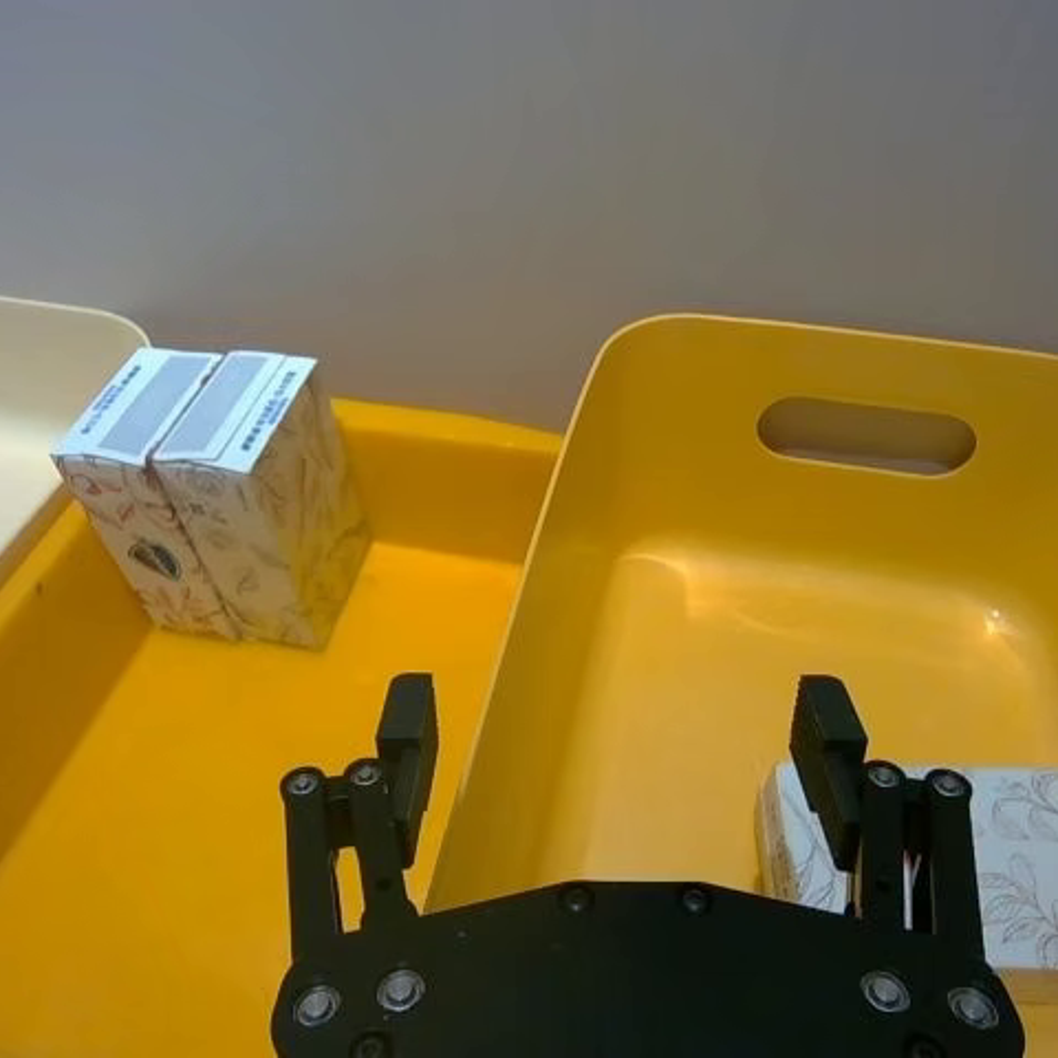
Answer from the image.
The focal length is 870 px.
What is the real-world size of the floral white carton @ column 254, row 468 at its longest?
109 mm
Which of the floral white carton @ column 254, row 468 or the deep yellow bin @ column 1041, row 600 is the shorter distance from the camera?
the floral white carton
